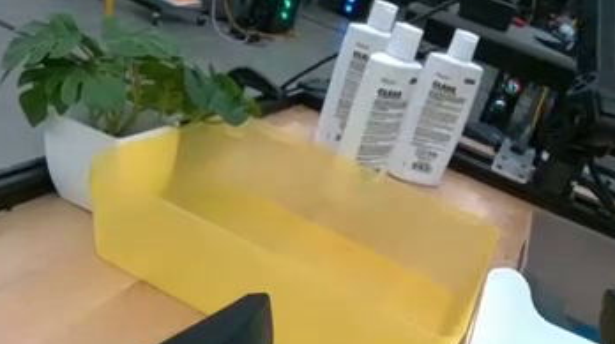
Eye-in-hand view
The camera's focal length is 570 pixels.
Which is closer to the gripper's fingertips, the bottles near column 402, row 87 or the plant near column 112, row 73?

The plant.

